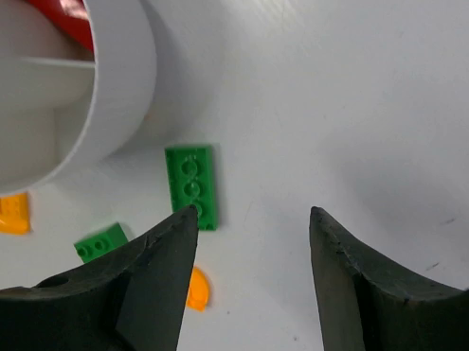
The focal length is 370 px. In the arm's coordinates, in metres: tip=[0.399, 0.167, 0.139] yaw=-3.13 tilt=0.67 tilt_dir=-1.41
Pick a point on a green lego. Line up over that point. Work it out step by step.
Green lego: at (189, 163)
Going straight down, the gripper lands at: (280, 158)
Error right in the image ≈ -0.067 m
Error up in the image ≈ -0.003 m
Image right, in the arm's axes = (cos(yaw), sin(yaw)) = (cos(-3.13), sin(-3.13)) = (-1.000, -0.012)
Image up, in the arm's axes = (-sin(yaw), cos(yaw)) = (0.012, -1.000)
Move = error right · image right + error up · image up = -0.067 · (-1.000, -0.012) + (-0.003) · (0.012, -1.000) = (0.067, 0.004) m
New position = tip + move = (0.399, 0.167) + (0.067, 0.004) = (0.466, 0.171) m
Distance to move = √(0.067² + 0.004²) = 0.067 m
Lined up already (within 0.02 m)? 0.067 ≥ 0.02, so no
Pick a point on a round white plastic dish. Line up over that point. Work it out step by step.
Round white plastic dish: at (42, 117)
Going straight down, the gripper lands at: (280, 158)
Error right in the image ≈ -0.152 m
Error up in the image ≈ 0.032 m
Image right, in the arm's axes = (cos(yaw), sin(yaw)) = (cos(-3.13), sin(-3.13)) = (-1.000, -0.012)
Image up, in the arm's axes = (-sin(yaw), cos(yaw)) = (0.012, -1.000)
Move = error right · image right + error up · image up = -0.152 · (-1.000, -0.012) + 0.032 · (0.012, -1.000) = (0.152, -0.030) m
New position = tip + move = (0.399, 0.167) + (0.152, -0.030) = (0.551, 0.137) m
Distance to move = √(0.152² + (-0.030)²) = 0.155 m
Lined up already (within 0.02 m)? 0.155 ≥ 0.02, so no
